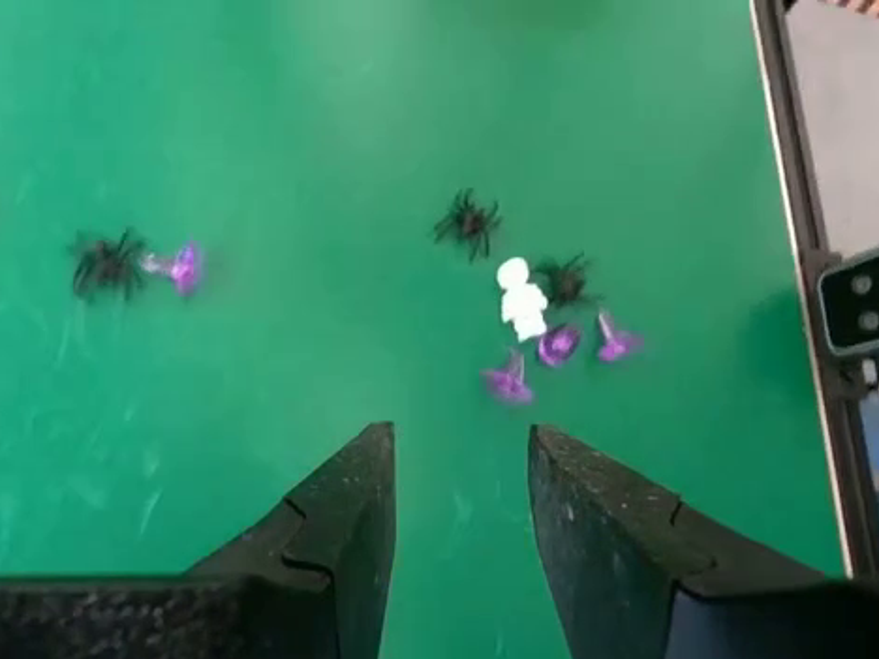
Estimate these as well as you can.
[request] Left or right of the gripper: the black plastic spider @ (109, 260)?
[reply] Confirmed: left.
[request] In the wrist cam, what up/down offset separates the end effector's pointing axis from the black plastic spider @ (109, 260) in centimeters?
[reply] Jog 0.4 cm up.
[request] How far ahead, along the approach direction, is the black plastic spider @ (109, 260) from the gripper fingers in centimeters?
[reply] 14.4 cm from the fingertips.
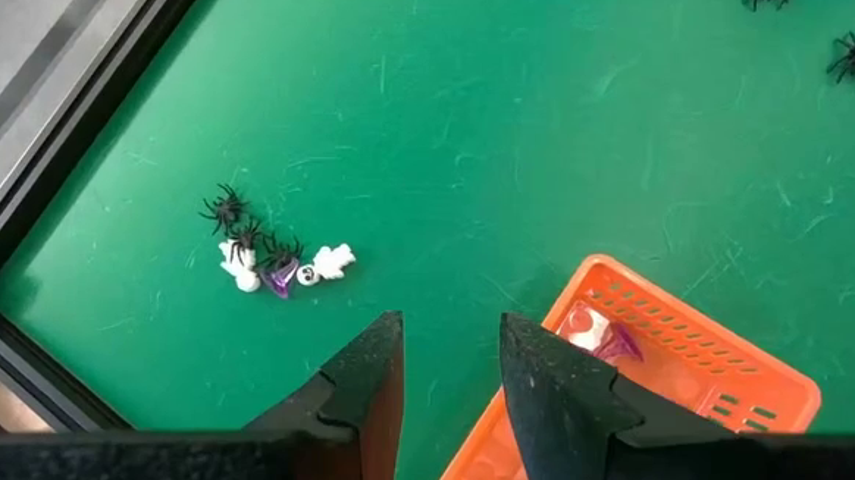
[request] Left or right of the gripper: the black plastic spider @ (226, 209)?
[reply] Confirmed: left.
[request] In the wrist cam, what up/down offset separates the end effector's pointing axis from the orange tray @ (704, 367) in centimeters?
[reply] Jog 8.5 cm down.
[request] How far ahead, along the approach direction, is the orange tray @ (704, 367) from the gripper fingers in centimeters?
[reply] 11.1 cm from the fingertips.
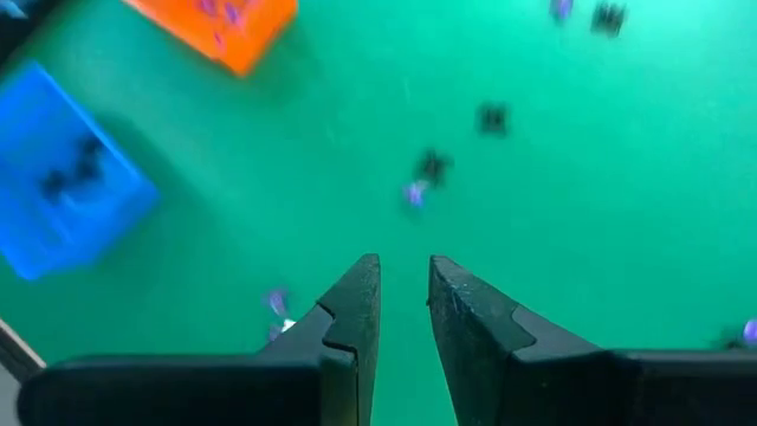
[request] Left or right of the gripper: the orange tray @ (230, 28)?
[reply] Confirmed: left.
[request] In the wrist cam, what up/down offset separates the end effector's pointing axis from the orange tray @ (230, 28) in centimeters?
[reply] Jog 8.6 cm up.
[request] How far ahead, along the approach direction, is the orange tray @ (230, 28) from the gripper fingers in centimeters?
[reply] 25.0 cm from the fingertips.
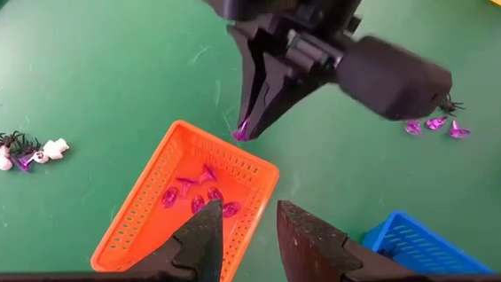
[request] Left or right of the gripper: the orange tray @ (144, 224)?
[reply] Confirmed: left.
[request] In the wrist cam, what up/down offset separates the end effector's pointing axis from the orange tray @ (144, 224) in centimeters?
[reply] Jog 10.8 cm down.
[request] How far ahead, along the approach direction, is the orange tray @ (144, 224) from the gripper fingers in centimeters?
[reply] 16.2 cm from the fingertips.
